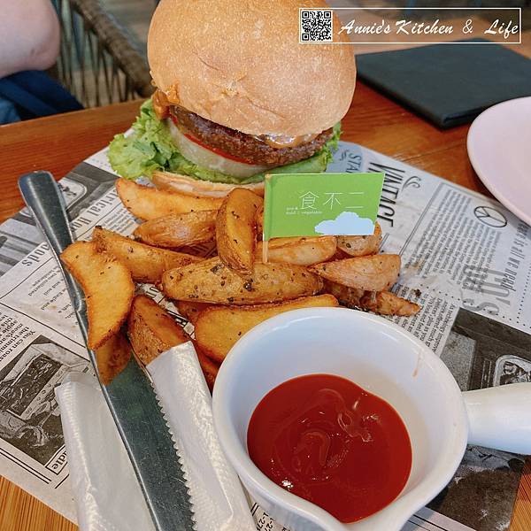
the white paper napkin at <116, 470> width, estimated (mm) = 80
the stainless steel knife grasp width (mm) = 18
the potato wedge at <238, 287> long side (mm) = 73
